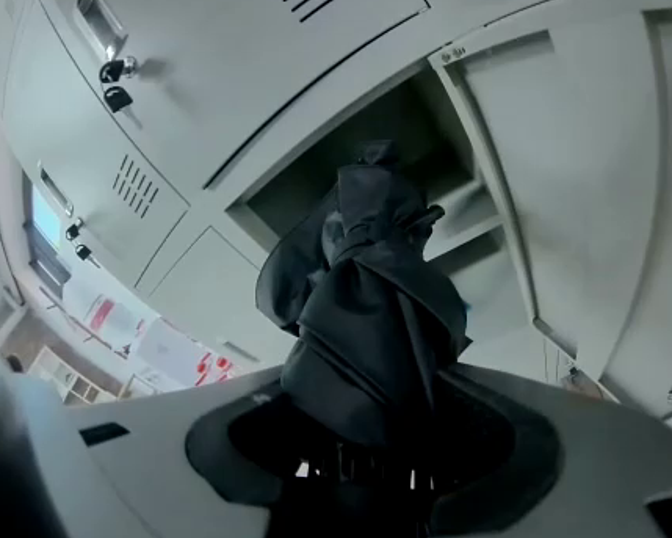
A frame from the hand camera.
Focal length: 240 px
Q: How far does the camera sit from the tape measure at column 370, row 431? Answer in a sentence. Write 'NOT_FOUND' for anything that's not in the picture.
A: NOT_FOUND
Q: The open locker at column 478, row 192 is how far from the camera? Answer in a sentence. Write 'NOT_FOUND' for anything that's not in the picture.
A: From the viewpoint of this photo, the open locker at column 478, row 192 is 12.7 inches away.
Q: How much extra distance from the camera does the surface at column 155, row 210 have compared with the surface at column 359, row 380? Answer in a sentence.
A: From the viewpoint, the surface at column 155, row 210 is farther than the surface at column 359, row 380 by approximately 7.2 inches.
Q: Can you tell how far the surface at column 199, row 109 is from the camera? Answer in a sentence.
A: From where the picture was taken, the surface at column 199, row 109 is about 7.1 inches away.
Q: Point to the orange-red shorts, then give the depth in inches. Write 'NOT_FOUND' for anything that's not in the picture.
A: NOT_FOUND
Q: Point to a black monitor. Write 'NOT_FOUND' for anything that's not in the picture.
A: NOT_FOUND
